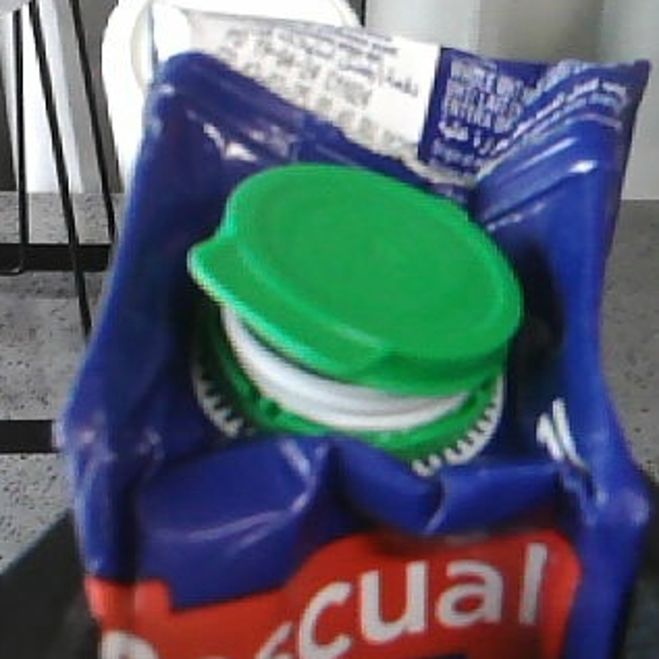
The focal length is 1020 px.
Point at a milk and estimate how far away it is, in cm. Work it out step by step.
Location: (352, 462)
Opposite edges: (71, 392), (608, 392)
Apparent size = 608 - 71 = 537 px
Real size ≈ 4.3 cm
Distance = focal length · real size / apparent size = 1020 · 4.3 / 537 = 8.2 cm
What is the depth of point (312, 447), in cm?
7.9
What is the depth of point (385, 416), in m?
0.083
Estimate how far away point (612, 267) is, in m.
0.504
